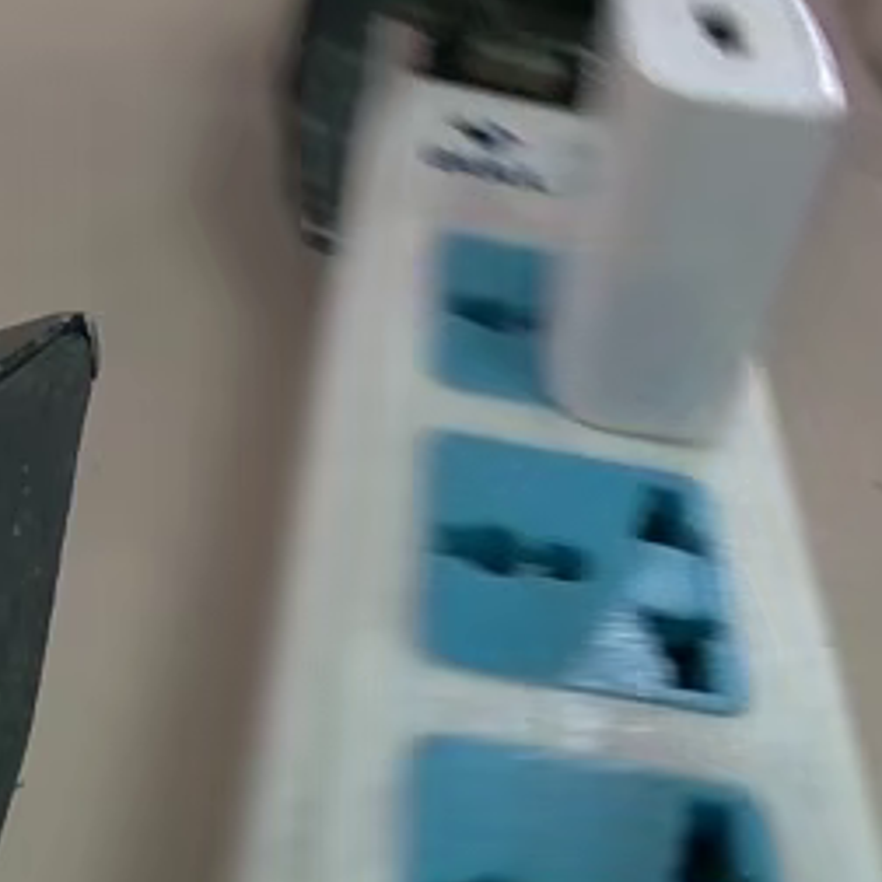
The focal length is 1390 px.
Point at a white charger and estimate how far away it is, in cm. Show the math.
Pixel: (694, 197)
Edge pixels: (585, 179), (805, 219)
Apparent span = √((805 − 585)² + (219 − 179)²) = 224 px
Real span ≈ 2.3 cm
Distance from the camera = focal length × real span ÷ apparent span = 1390 × 2.3 ÷ 224 = 14.3 cm
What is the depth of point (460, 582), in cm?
13.0
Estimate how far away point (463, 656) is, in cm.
12.4
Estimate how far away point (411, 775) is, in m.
0.112
